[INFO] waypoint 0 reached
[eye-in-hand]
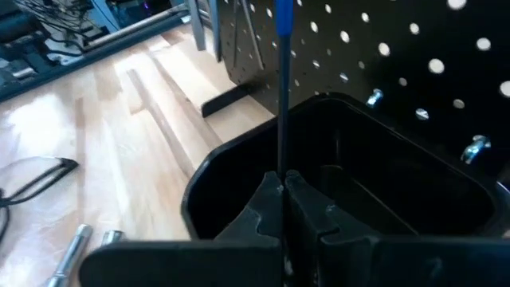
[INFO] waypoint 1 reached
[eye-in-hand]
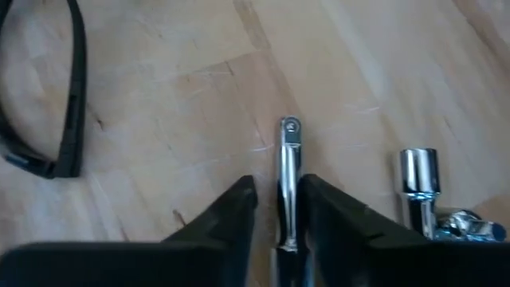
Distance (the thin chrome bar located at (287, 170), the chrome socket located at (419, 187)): 5.0 cm
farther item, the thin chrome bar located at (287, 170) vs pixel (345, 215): the thin chrome bar located at (287, 170)
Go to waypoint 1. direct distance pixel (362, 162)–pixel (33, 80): 13.4 cm
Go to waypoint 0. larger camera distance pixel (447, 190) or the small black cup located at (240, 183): the small black cup located at (240, 183)
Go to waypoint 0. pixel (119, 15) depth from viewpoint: 219.8 cm
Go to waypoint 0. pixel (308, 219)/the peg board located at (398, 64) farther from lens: the peg board located at (398, 64)
